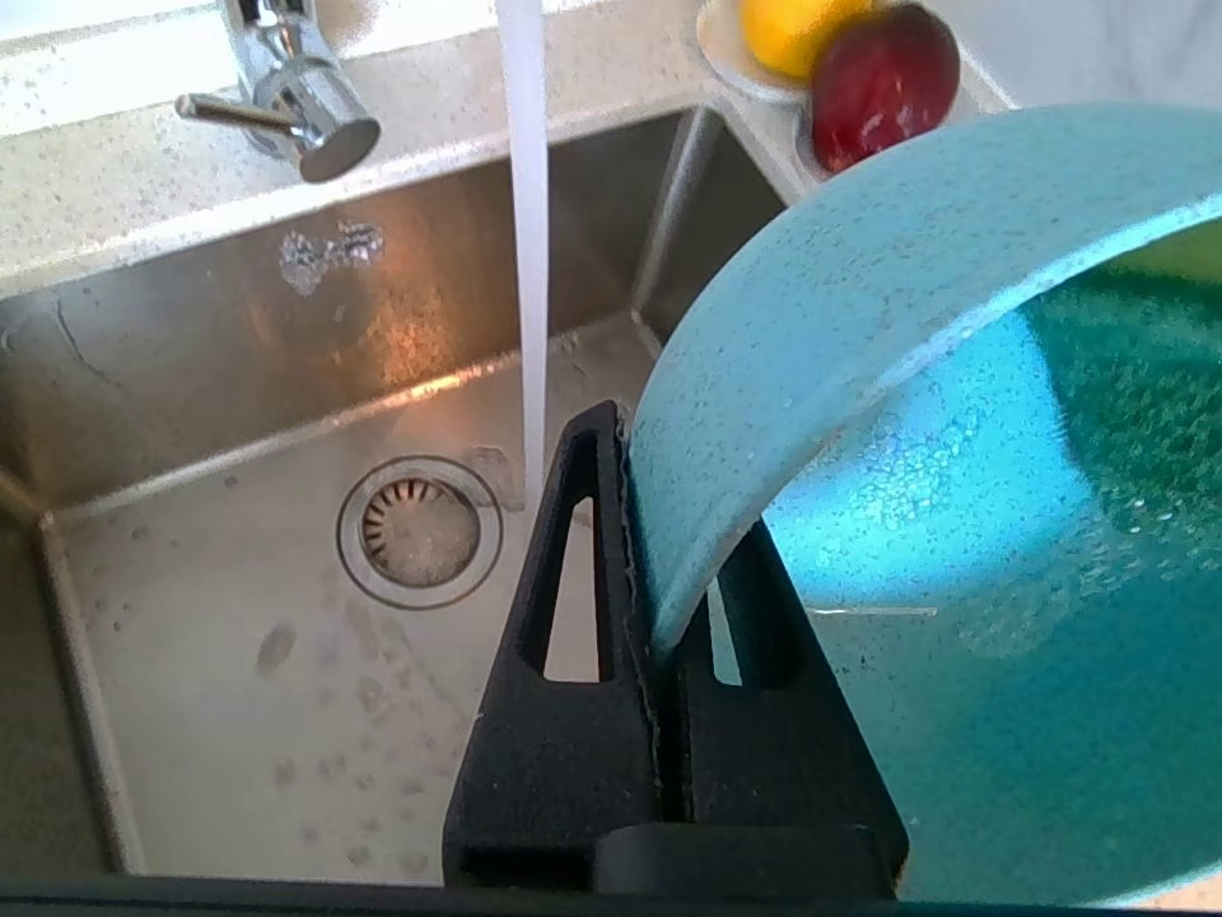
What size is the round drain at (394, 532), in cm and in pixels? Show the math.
True span ≈ 11.6 cm
Endpoints: (337, 532), (500, 532)
Span in the image = 500 − 337 = 163 px
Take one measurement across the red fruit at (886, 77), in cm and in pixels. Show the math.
True span ≈ 8.6 cm
Endpoints: (812, 111), (957, 45)
Span in the image = √((957 − 812)² + (111 − 45)²) = 159 px
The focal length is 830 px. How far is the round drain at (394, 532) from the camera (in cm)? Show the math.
Distance from the camera = focal length × true span ÷ span in the image = 830 × 11.6 ÷ 163 = 59.1 cm
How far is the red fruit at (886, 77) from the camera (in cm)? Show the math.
Distance from the camera = focal length × true span ÷ span in the image = 830 × 8.6 ÷ 159 = 44.9 cm
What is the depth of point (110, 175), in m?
0.425
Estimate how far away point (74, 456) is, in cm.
52.4
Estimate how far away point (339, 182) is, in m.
0.444
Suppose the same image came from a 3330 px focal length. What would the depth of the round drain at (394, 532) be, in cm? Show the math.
Distance from the camera = focal length × true span ÷ span in the image = 3330 × 11.6 ÷ 163 = 237.0 cm
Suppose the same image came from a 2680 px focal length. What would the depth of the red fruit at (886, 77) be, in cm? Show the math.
Distance from the camera = focal length × true span ÷ span in the image = 2680 × 8.6 ÷ 159 = 145.0 cm
